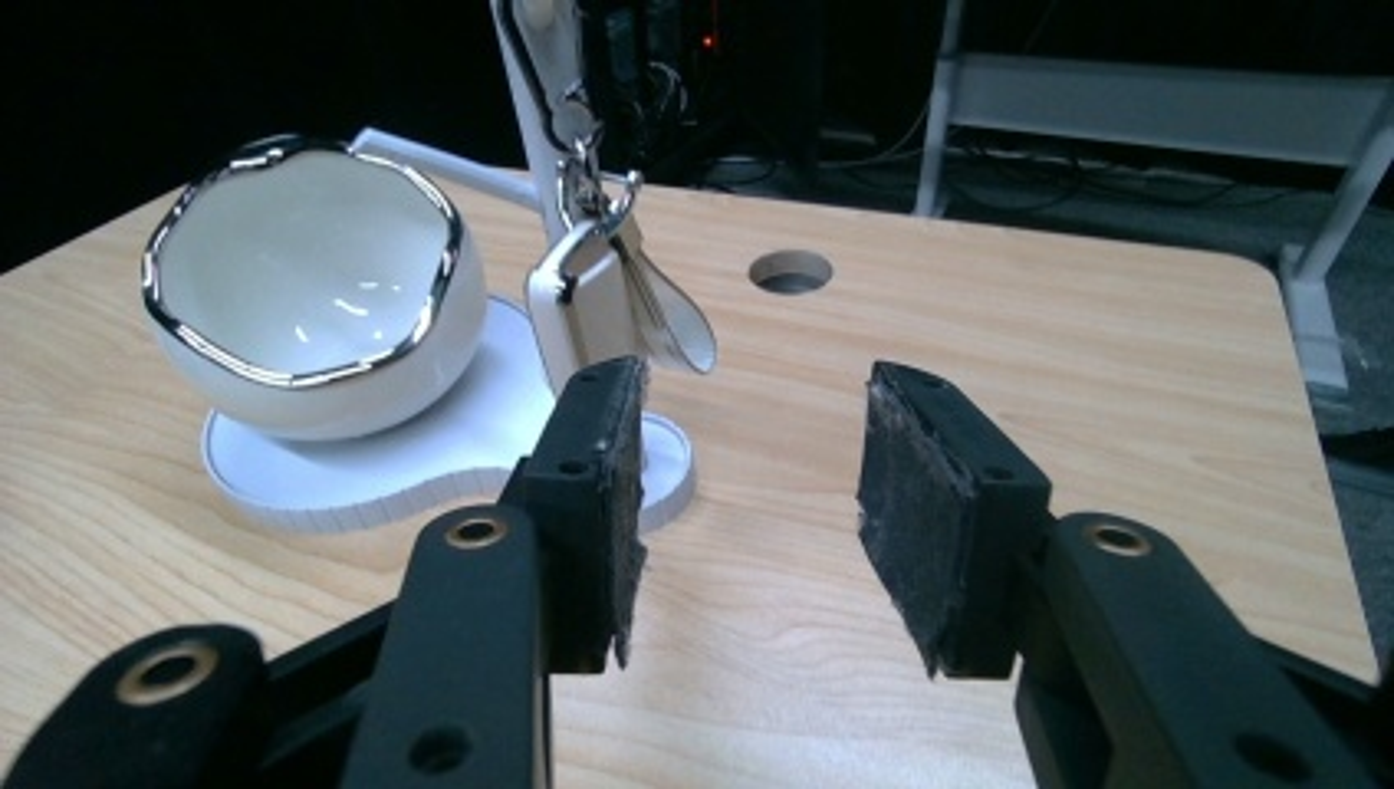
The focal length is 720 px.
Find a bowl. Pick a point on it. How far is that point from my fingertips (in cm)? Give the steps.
Where the fingertips would meet: pixel (752, 435), depth ≈ 11.2 cm
Bowl: pixel (310, 271), depth ≈ 34.4 cm
Ahead = object depth - fingertip depth = 34.4 - 11.2 = 23.2 cm
Right of the fingertips ≈ -19.5 cm
Down from the fingertips ≈ -6.6 cm
Total distance = sqrt(ahead^2 + right^2 + down^2) = sqrt(23.2^2 + (-19.5)^2 + (-6.6)^2) = 31.0 cm
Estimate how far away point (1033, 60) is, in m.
1.39
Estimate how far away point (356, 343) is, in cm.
35.6
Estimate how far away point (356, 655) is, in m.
0.07
